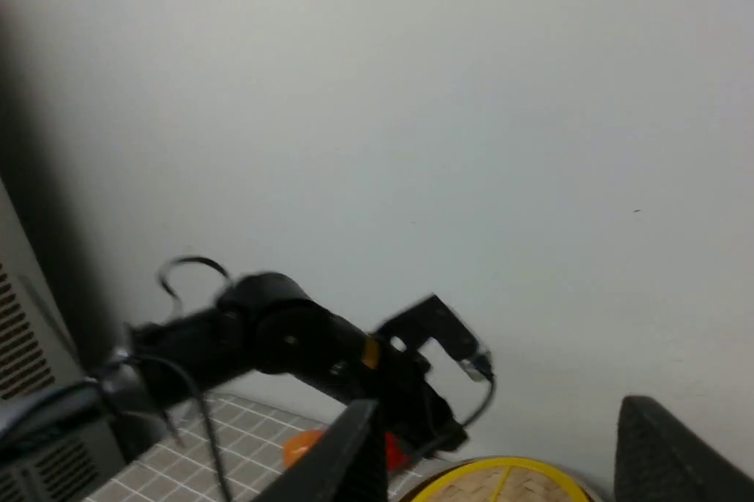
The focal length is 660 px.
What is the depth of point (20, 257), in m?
1.06
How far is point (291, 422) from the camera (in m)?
1.06
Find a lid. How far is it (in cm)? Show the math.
Location: (500, 496)
Endpoints: (413, 491), (587, 491)
Apparent size = 587 − 413 = 174 px
True size ≈ 21.2 cm
Depth = focal length × true size / apparent size = 660 × 21.2 / 174 = 80.4 cm
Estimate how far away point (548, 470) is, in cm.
76.1
